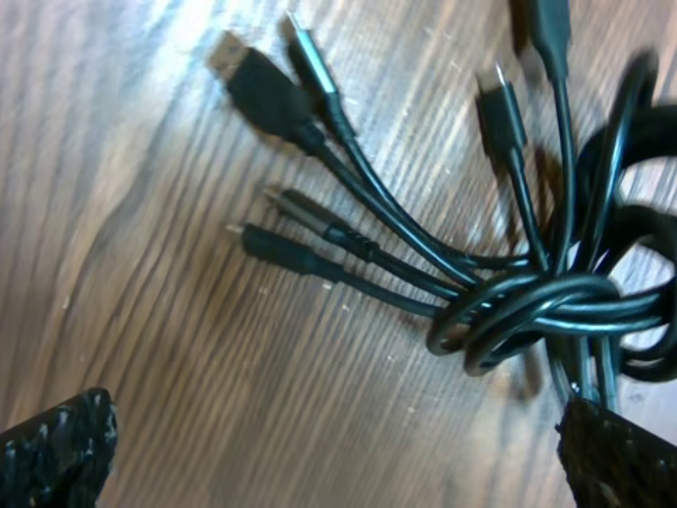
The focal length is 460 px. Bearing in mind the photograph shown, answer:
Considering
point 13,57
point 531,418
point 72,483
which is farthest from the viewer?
point 531,418

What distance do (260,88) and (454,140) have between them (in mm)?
71

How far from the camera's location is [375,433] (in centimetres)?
18.2

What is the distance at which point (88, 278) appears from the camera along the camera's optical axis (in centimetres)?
15.3

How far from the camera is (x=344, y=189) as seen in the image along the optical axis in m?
0.161

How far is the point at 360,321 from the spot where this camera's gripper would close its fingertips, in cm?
7.7

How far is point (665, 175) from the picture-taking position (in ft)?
0.588

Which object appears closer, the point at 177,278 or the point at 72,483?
the point at 72,483

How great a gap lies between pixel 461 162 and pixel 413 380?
0.085 metres

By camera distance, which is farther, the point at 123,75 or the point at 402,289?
the point at 402,289

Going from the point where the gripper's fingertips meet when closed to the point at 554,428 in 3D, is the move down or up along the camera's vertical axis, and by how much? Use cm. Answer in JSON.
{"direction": "down", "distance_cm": 4.1}

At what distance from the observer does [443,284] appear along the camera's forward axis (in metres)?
0.156

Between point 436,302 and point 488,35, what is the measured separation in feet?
0.317

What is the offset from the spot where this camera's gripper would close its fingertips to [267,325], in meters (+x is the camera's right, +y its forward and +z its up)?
(-0.026, 0.071, 0.008)

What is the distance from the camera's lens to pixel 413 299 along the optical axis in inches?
6.42

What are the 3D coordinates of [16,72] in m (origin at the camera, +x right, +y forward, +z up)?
(-0.097, 0.138, 0.054)

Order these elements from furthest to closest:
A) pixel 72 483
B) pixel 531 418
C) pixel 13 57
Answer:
pixel 531 418, pixel 13 57, pixel 72 483

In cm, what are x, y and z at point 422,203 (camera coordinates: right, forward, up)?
(3.1, 16.6, 1.8)

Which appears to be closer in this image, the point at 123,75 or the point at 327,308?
the point at 123,75

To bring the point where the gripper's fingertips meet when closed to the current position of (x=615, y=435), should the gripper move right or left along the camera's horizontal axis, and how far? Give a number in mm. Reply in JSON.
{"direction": "right", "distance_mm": 47}

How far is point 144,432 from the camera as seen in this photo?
16.7 centimetres

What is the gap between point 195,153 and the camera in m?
0.150

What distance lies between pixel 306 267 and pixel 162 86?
0.073 meters

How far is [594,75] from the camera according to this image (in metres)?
0.166

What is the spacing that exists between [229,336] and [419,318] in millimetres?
71

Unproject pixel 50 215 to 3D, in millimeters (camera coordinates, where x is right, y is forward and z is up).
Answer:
(-92, 147, 12)

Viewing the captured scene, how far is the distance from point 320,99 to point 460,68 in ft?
0.170
